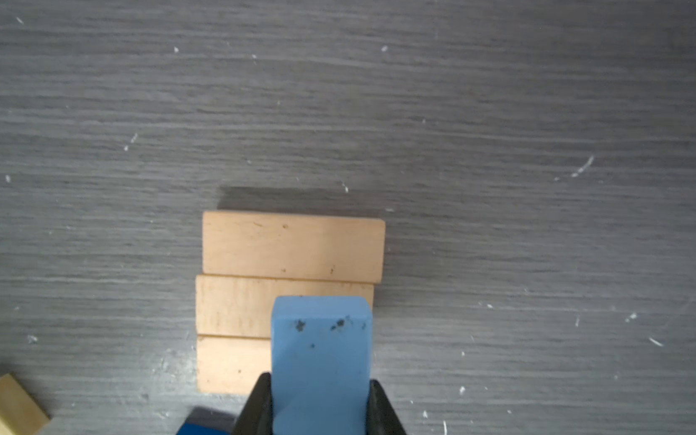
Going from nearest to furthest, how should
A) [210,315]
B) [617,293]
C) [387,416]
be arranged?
[387,416] → [210,315] → [617,293]

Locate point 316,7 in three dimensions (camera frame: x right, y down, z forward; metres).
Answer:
(-0.013, -0.081, 0.119)

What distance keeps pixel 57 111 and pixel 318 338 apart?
146 millimetres

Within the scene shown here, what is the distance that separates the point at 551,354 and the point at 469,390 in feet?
0.135

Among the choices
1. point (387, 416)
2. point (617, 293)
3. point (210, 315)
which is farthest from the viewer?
point (617, 293)

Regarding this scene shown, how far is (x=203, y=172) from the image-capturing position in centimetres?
12.2

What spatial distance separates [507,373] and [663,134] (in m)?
0.118

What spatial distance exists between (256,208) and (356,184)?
0.045m

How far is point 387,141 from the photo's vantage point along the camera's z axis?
12.4 centimetres

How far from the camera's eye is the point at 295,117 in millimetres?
122

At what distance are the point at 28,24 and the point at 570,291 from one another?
0.260 meters

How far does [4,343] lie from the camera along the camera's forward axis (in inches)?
4.93

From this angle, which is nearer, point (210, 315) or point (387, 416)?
point (387, 416)

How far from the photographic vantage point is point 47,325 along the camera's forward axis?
0.125 meters

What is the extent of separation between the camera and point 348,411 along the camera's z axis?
0.078 m

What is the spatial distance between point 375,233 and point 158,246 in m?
0.098

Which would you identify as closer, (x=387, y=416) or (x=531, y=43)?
(x=387, y=416)

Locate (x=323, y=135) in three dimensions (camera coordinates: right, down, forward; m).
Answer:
(-0.011, -0.033, 0.123)

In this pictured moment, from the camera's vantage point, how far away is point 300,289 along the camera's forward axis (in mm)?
112

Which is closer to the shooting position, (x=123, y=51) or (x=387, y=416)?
(x=387, y=416)

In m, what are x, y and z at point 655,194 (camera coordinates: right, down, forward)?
(0.133, -0.009, 0.130)

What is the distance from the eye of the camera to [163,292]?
0.126 m

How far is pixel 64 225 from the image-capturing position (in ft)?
0.399
